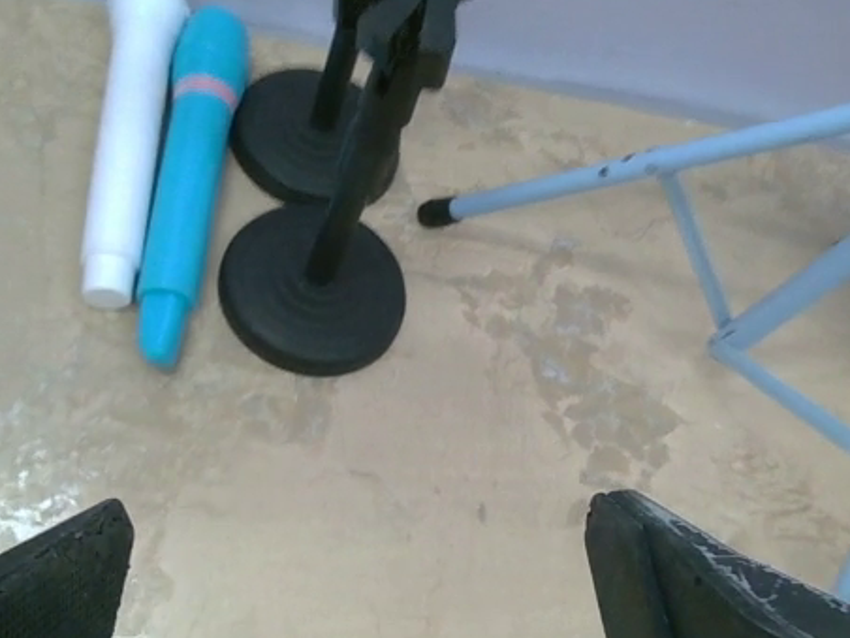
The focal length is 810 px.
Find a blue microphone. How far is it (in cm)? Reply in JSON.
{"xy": [211, 44], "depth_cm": 48.3}
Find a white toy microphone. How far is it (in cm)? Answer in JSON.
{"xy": [151, 10], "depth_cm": 47.7}
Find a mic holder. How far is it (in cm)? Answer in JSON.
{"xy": [311, 270], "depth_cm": 45.1}
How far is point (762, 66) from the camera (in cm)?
64.1
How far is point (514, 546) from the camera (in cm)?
44.8
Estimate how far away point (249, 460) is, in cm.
42.2
